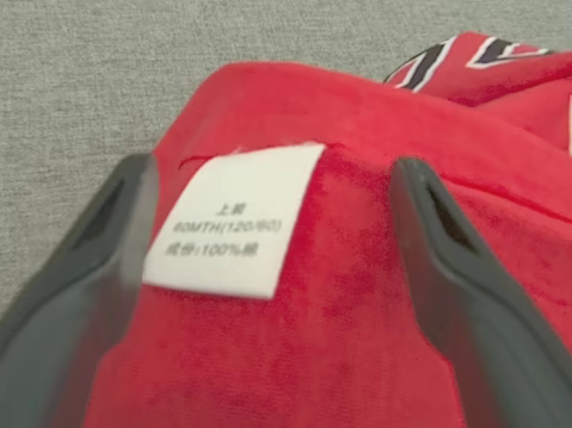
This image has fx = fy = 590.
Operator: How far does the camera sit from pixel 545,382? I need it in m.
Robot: Approx. 0.068 m
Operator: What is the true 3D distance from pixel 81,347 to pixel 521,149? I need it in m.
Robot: Approx. 0.090 m
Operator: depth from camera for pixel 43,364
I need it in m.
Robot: Approx. 0.068 m
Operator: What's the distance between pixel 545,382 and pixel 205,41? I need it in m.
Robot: Approx. 0.163 m
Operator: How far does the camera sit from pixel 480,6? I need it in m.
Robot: Approx. 0.248 m
